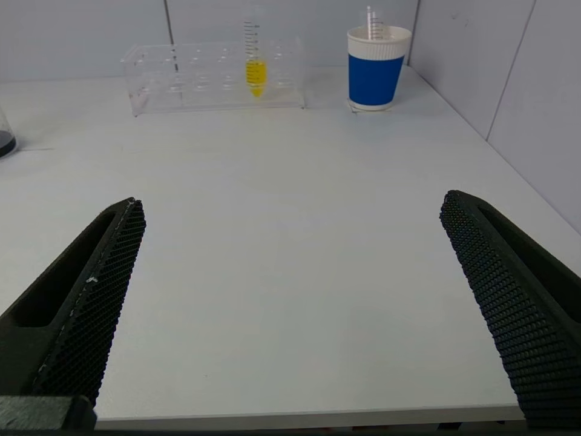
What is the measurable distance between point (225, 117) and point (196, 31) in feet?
0.708

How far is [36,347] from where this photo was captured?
0.068 meters

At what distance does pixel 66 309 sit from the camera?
0.077 meters

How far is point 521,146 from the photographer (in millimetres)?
407

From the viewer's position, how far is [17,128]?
19.83 inches

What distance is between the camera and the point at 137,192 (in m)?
0.381

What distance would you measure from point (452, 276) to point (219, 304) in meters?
0.169

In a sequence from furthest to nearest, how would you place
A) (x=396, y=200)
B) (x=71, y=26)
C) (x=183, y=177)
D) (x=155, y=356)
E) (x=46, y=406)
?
1. (x=71, y=26)
2. (x=183, y=177)
3. (x=396, y=200)
4. (x=155, y=356)
5. (x=46, y=406)

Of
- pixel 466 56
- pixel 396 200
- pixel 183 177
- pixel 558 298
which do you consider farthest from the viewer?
pixel 466 56

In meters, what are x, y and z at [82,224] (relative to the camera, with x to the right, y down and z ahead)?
(-0.187, 0.006, 0.341)

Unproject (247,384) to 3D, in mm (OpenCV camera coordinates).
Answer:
(-25, 96, 224)

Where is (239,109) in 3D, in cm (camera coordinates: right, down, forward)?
(-7.0, -14.7, 53.7)

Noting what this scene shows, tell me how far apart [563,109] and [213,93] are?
393mm

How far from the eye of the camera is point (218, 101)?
543mm

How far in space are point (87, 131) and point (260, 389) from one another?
42.1 centimetres

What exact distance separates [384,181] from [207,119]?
0.823 ft

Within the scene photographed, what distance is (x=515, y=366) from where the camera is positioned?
3.55 inches

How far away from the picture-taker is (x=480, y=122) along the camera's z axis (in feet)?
1.567

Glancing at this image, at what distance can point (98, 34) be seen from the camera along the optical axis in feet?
2.043

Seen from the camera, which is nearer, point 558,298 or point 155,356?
point 558,298

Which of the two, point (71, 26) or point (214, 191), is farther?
point (71, 26)

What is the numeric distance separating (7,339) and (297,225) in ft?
0.913

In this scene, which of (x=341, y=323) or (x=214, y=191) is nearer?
(x=341, y=323)
